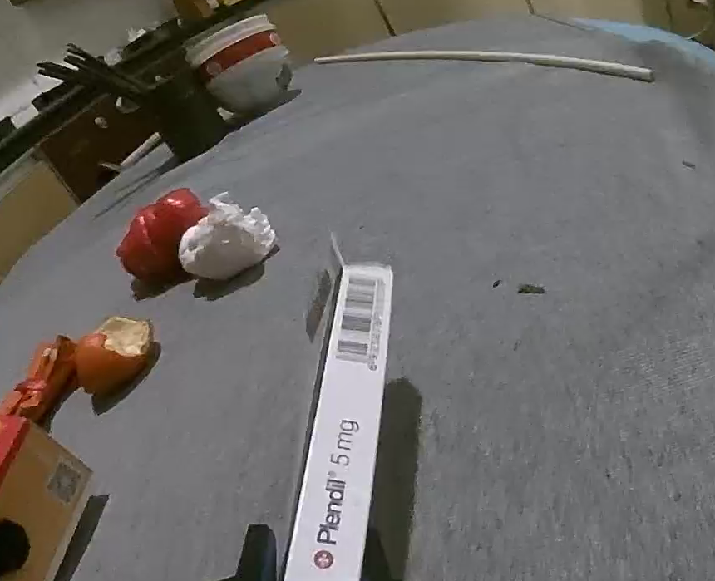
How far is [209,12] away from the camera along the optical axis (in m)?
1.890

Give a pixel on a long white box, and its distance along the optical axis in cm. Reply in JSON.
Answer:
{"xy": [347, 419], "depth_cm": 11.0}

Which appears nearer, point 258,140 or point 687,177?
point 687,177

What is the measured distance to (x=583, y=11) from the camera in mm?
1232

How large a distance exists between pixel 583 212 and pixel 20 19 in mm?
1895

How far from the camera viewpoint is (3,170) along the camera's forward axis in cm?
70.8

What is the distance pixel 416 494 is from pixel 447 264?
0.352 feet

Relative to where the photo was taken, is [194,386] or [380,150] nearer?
[194,386]

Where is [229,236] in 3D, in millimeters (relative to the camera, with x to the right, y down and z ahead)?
(-68, -30, 269)

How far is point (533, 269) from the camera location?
19.4 centimetres

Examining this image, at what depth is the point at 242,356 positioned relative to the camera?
8.80 inches

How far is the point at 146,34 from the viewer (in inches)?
65.15

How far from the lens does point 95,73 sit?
52.6 centimetres

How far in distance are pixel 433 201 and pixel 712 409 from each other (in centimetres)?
17.4

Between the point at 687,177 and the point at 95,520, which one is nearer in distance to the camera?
the point at 95,520

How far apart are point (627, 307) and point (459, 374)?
6.5 cm

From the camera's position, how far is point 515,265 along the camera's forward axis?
0.656 ft

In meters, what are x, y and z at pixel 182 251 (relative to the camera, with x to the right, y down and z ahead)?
(-0.098, -0.025, 0.281)
